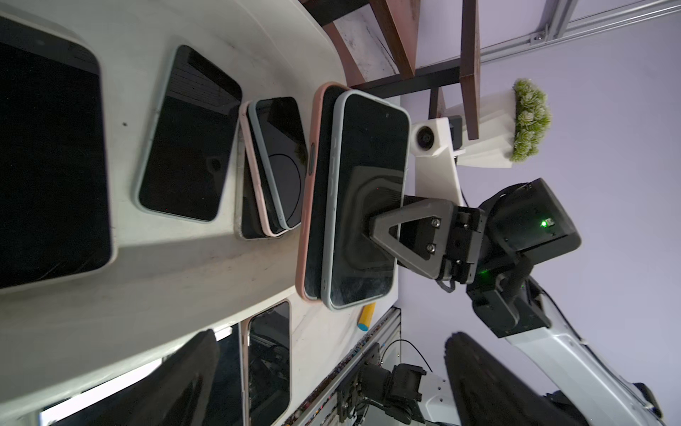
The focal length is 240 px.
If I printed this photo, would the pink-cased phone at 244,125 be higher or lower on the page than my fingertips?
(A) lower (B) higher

B

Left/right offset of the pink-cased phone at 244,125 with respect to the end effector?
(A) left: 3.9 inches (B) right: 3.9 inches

A

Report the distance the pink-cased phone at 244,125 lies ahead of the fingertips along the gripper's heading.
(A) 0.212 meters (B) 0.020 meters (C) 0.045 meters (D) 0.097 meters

A

